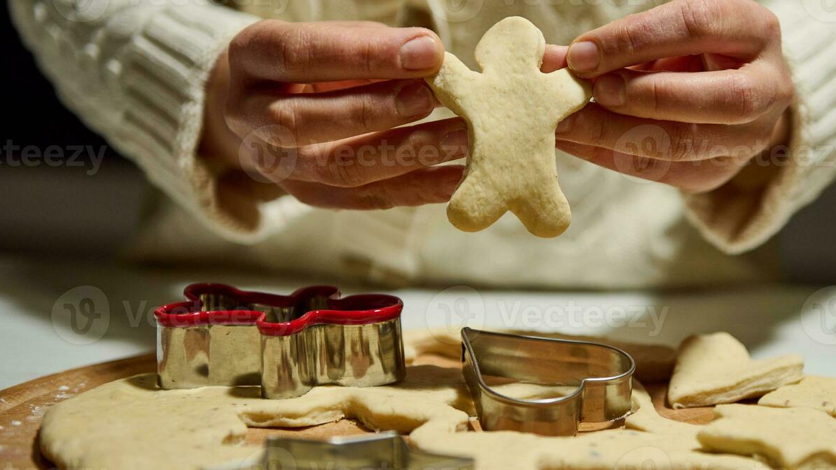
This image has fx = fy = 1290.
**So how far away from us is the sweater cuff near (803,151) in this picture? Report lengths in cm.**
approximately 51.9 cm

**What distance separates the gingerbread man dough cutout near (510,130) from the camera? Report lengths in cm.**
approximately 44.5 cm

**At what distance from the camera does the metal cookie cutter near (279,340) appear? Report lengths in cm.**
approximately 44.6 cm

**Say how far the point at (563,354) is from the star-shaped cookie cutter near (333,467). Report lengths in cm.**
approximately 11.3 cm

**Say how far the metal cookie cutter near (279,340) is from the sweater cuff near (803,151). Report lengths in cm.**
approximately 22.3 cm

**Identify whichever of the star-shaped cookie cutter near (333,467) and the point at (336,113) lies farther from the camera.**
the point at (336,113)

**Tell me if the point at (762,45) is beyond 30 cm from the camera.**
yes

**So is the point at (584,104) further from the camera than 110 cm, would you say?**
no

